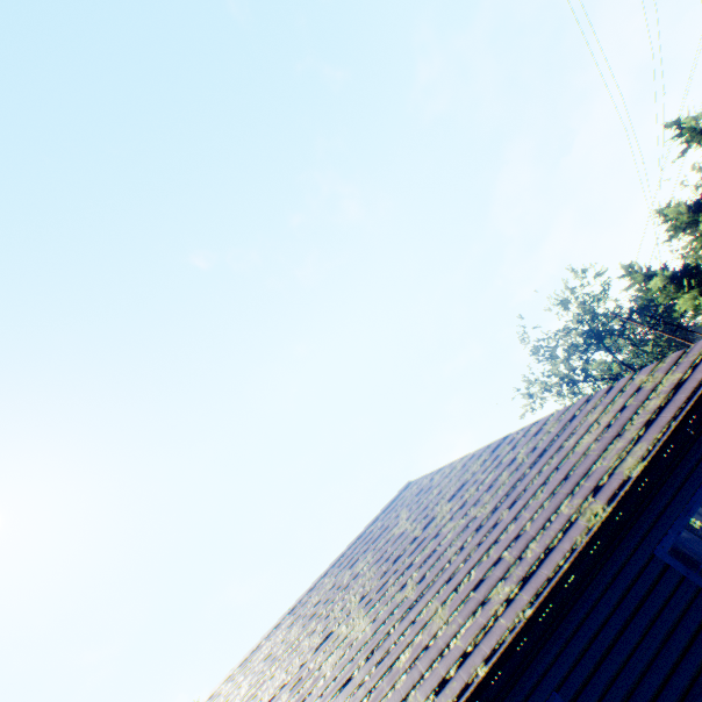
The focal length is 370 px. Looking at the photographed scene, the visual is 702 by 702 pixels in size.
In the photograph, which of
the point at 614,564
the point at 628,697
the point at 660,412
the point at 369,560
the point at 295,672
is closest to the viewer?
the point at 628,697

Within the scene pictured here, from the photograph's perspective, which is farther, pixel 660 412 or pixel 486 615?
pixel 660 412

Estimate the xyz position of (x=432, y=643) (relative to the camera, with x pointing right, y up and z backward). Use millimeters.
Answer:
(1217, -4339, -5490)

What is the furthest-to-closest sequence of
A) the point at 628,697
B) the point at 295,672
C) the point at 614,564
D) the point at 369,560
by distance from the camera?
the point at 369,560, the point at 295,672, the point at 614,564, the point at 628,697

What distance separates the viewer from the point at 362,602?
7894mm

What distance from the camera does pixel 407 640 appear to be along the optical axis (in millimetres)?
5931

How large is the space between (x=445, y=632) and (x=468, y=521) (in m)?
2.25

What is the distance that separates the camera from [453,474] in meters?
9.57

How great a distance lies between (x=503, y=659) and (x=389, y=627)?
2556mm

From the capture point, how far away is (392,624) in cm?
655

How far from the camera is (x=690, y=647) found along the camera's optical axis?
425 cm

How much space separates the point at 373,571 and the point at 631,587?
5.38 meters

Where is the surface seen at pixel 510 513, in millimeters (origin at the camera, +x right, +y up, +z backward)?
(2832, -2884, -6587)

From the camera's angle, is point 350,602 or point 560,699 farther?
point 350,602

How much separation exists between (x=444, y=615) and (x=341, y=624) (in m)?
3.11

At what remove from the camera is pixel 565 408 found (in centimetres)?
808

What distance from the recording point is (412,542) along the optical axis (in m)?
8.38

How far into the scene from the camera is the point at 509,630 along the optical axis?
471 cm

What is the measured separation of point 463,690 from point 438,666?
62 centimetres

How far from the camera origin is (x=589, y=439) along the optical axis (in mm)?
6590

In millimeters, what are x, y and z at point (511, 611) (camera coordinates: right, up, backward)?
(2129, -3457, -4909)

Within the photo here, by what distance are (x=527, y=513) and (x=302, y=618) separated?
6625 mm

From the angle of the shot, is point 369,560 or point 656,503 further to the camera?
point 369,560
